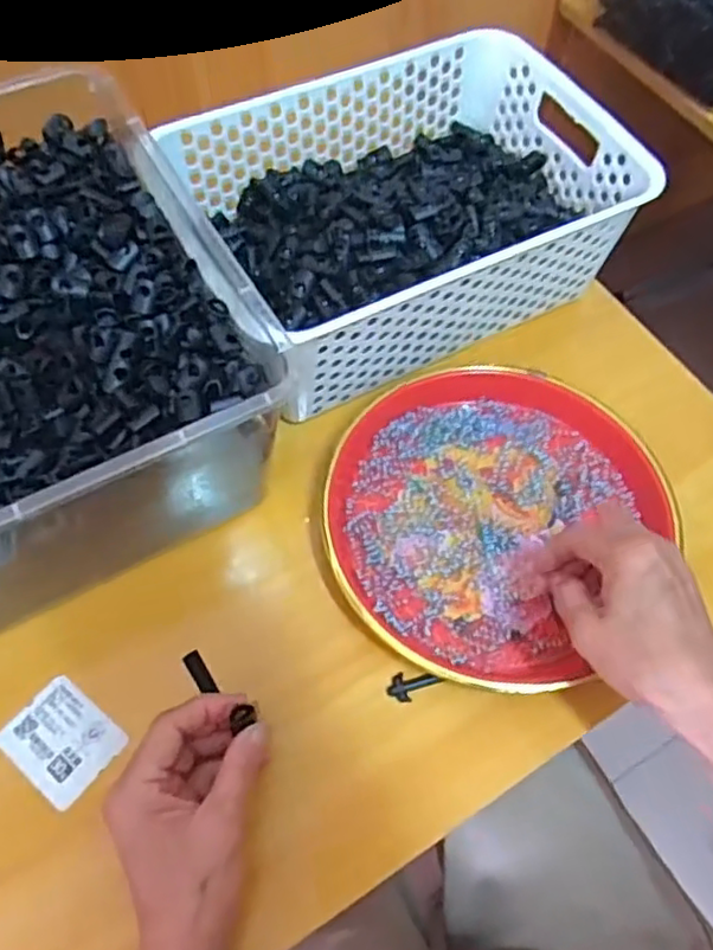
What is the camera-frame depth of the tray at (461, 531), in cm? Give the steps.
Edge pixels: (323, 529), (681, 529)
Real span across the line of sight ≈ 23.1 cm
Span in pixels = 681 - 323 = 358 px
Focal length ≈ 730 px
Distance = focal length × real span / span in pixels = 730 × 23.1 / 358 = 47.1 cm
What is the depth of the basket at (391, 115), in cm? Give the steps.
Edge pixels: (223, 264), (593, 99)
Real span across the line of sight ≈ 29.4 cm
Span in pixels = √((593 - 223)² + (264 - 99)²) = 405 px
Distance = focal length × real span / span in pixels = 730 × 29.4 / 405 = 53.0 cm
